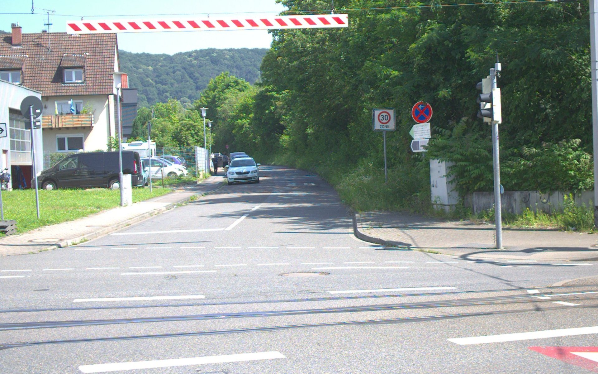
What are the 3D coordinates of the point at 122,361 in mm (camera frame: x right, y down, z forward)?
(-1314, 1333, 8034)

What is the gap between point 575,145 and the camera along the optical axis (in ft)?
75.9

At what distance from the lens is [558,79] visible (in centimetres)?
2493

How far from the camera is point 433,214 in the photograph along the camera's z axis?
2590cm

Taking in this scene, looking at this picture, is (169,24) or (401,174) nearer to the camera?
(169,24)

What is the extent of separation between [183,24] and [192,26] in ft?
0.59

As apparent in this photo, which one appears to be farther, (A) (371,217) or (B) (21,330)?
(A) (371,217)

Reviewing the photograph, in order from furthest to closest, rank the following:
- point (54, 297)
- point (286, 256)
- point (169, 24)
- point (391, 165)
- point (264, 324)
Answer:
point (391, 165) → point (169, 24) → point (286, 256) → point (54, 297) → point (264, 324)

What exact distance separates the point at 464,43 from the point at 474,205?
5.59 meters

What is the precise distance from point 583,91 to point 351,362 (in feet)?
56.5

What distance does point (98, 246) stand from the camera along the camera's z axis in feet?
70.6

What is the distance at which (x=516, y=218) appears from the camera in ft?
75.6

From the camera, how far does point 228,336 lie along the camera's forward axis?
9.11 m

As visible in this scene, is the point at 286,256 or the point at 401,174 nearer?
the point at 286,256

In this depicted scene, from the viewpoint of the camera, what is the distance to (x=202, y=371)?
7.57 meters

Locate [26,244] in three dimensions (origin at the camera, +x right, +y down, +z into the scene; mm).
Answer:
(-5492, 1238, 21708)

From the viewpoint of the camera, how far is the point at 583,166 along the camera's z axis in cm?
2325

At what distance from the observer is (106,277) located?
15.6m

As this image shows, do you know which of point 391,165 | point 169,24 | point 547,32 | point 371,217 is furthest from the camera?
point 391,165

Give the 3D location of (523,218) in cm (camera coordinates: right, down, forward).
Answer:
(498, 78, 2342)

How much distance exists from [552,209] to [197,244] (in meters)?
7.88

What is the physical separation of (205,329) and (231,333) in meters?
0.38

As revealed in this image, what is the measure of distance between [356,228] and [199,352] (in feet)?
53.4
